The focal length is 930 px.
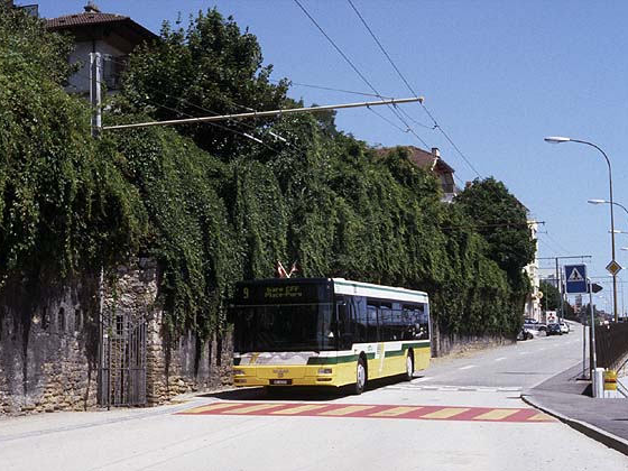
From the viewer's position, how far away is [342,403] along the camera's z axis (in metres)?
22.6

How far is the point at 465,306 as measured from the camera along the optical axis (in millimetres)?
59171

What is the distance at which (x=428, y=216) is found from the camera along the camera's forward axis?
173ft

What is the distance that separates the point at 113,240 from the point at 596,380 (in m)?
12.4

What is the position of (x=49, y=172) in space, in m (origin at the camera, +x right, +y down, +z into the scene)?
(-4.95, -1.19, 17.38)

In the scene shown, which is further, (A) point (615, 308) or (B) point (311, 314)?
(A) point (615, 308)

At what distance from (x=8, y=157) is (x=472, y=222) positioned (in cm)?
5667

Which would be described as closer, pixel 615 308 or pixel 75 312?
pixel 75 312

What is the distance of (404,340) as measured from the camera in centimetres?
2989

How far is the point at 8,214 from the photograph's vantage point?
54.4 ft

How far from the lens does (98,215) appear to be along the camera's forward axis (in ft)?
63.5

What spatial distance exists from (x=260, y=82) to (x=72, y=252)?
21533 millimetres

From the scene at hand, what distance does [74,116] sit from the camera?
18512 millimetres

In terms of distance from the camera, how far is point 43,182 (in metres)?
17.4

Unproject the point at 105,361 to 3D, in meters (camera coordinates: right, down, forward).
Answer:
(-4.77, 2.89, 21.28)

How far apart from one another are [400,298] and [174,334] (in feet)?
28.7

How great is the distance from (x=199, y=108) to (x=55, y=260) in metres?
19.5

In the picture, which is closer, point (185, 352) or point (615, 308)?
point (185, 352)

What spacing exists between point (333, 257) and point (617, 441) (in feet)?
77.7

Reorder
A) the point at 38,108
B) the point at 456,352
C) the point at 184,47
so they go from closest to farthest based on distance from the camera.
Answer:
the point at 38,108 < the point at 184,47 < the point at 456,352

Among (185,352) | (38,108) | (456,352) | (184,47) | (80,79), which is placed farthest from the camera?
(456,352)

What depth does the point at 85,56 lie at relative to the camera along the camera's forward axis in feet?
159

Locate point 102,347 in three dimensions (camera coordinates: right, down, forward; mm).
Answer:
(-4833, 2551, 21214)
